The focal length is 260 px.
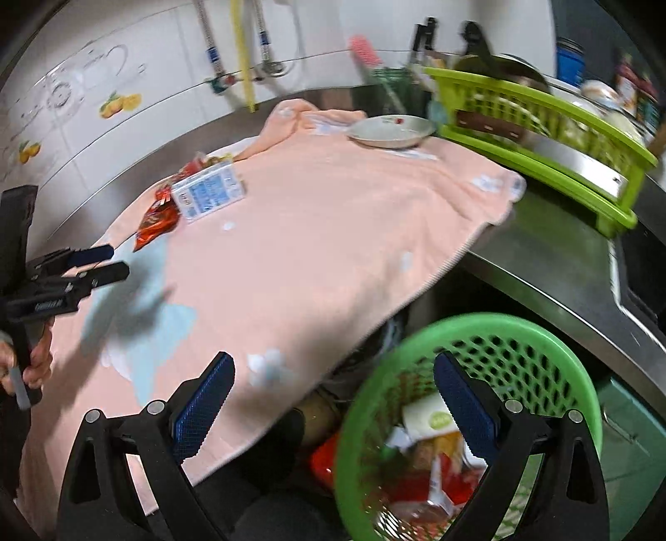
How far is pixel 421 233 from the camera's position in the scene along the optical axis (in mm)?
271

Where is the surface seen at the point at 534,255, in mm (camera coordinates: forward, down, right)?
(230, -32, 238)

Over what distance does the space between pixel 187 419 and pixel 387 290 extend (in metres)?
0.222

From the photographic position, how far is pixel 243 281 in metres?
0.253

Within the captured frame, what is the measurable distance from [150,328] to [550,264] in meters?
0.466

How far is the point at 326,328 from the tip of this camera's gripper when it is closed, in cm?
9.0

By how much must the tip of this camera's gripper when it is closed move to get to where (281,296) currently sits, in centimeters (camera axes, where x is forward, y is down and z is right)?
(10.4, -2.4, -4.8)

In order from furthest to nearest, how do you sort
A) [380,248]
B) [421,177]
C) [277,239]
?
[421,177]
[277,239]
[380,248]

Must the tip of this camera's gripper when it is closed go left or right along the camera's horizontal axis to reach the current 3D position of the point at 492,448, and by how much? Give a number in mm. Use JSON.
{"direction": "right", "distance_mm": 48}

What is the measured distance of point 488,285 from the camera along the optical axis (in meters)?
0.267

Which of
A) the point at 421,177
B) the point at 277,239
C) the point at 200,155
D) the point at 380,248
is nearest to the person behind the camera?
the point at 380,248

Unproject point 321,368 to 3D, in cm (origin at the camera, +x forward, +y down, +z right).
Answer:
(22.3, 7.8, -1.0)

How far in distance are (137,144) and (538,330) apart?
762mm

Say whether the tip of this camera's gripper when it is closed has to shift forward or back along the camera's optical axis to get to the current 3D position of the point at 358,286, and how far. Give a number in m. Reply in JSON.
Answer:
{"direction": "forward", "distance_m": 0.106}

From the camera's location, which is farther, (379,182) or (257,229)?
(379,182)

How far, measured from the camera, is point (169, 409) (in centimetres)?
6.5

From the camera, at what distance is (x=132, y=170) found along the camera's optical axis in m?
0.391

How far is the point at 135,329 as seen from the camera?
0.764 feet

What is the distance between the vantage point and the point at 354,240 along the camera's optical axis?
26.9 cm

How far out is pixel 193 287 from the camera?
26.2cm

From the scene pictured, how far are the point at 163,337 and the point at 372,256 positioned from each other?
232 millimetres

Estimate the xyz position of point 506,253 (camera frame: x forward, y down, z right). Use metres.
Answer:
(0.239, -0.033, 0.197)

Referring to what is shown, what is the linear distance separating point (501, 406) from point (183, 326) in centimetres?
26.4

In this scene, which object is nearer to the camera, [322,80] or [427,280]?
[427,280]

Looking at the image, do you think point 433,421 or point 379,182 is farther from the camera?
point 379,182

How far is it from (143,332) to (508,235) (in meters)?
0.447

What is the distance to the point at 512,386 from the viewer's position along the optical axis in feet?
0.827
